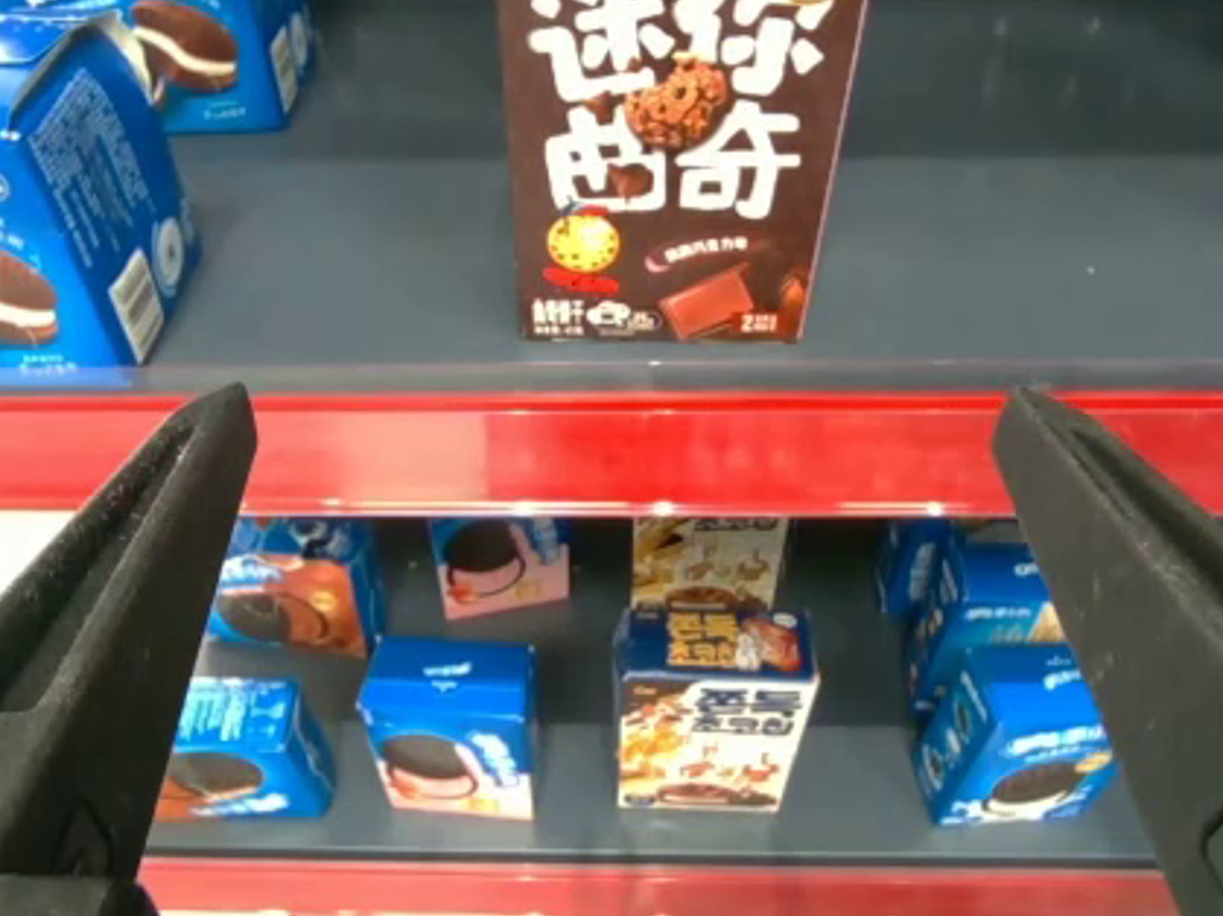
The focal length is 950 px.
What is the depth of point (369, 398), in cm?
29.2
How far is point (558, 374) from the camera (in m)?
0.296
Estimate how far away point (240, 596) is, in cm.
63.4
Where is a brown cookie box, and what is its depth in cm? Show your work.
Location: (675, 68)
Edge pixels: (509, 138), (839, 138)
Size in pixels = 839 - 509 = 330 px
True size ≈ 8.9 cm
Depth = focal length * true size / size in pixels = 950 * 8.9 / 330 = 25.6 cm
